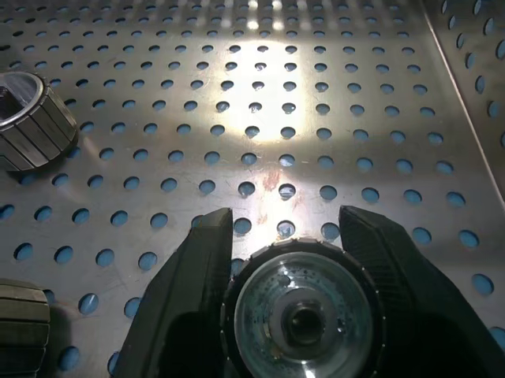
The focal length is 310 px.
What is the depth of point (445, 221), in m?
0.13
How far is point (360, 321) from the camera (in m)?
0.07
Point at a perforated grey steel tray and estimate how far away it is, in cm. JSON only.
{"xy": [285, 112], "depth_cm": 17.0}
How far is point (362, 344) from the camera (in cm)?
6.8
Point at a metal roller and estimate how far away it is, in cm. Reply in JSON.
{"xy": [37, 124], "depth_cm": 14.4}
